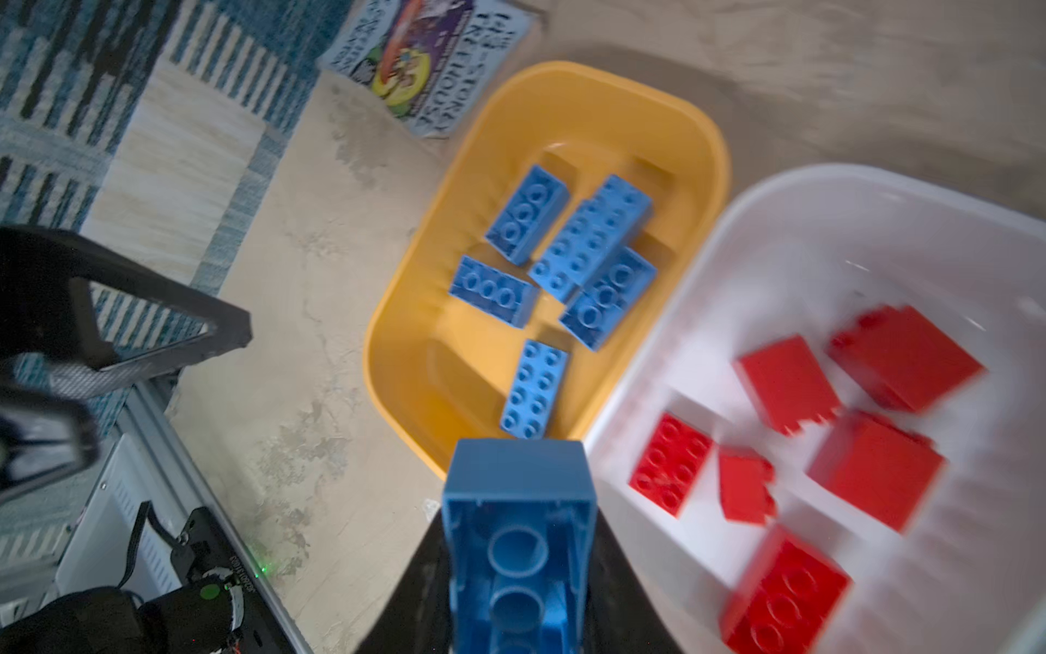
For the small red studded plastic brick at (673,457) and the blue lego at (517,491) to be equally far from the camera by moving only the blue lego at (517,491), should the blue lego at (517,491) go toward the camera or away from the camera?
Answer: Away from the camera
Would it be a mistake to say the small red studded plastic brick at (673,457) is farther from the camera than the blue lego at (517,491)?
Answer: No
